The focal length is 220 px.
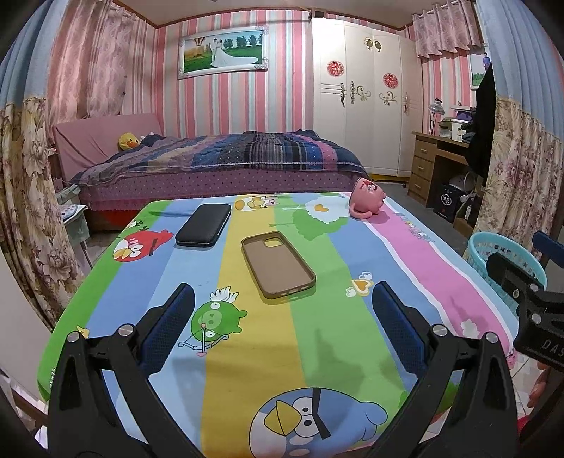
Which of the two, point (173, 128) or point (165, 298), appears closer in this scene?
point (165, 298)

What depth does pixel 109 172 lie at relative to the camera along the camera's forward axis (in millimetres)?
1148

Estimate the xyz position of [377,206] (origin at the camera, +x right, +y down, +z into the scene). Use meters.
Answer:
(0.219, -0.041, 0.467)

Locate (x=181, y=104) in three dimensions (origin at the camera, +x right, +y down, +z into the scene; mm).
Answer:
(-1493, -1768, 2626)

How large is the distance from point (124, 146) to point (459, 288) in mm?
2667

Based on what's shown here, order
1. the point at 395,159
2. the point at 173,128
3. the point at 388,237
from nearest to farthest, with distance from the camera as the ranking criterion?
the point at 388,237 < the point at 395,159 < the point at 173,128

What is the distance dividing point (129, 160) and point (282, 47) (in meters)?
2.564

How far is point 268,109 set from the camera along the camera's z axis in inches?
109.59

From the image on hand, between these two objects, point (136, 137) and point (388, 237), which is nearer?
point (388, 237)

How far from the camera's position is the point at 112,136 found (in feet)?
5.432

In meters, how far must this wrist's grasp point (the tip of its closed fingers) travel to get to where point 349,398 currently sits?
0.140

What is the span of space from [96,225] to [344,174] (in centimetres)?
186.8

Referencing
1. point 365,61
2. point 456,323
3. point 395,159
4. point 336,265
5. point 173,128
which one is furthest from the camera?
point 173,128

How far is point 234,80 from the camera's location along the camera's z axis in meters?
2.550

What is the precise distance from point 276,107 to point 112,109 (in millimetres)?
2191

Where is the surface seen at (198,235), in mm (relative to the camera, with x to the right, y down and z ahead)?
(-151, 21, 379)

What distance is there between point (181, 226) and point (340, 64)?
2.644 meters

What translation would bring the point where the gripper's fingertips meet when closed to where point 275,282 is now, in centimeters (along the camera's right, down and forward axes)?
(-0.9, 4.4, 16.1)

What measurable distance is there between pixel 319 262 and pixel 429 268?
0.195m

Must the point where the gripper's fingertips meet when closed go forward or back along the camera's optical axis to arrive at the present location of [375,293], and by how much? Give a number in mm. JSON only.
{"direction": "back", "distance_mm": 24}

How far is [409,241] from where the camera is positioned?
0.380m

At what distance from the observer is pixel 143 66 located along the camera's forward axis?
2.037 meters

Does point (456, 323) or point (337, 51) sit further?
point (337, 51)

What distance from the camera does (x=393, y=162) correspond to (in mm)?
2567

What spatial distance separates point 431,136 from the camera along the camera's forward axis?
164.1 centimetres

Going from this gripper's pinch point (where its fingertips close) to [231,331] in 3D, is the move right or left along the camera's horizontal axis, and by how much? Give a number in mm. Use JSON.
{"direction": "left", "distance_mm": 56}

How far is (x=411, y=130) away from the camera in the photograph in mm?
2369
